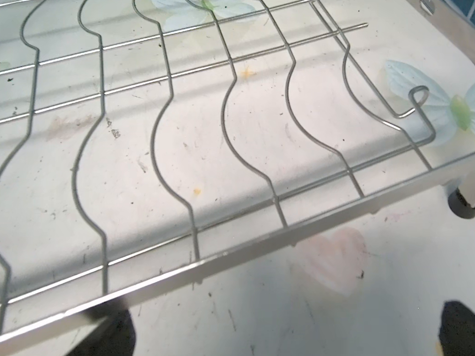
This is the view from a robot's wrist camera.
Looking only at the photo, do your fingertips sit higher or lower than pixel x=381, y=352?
higher

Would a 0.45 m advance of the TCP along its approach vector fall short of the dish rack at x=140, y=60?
no

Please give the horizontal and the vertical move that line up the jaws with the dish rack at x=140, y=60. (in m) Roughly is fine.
0.11 m left, then 0.03 m up

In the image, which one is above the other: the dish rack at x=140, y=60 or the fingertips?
the dish rack at x=140, y=60

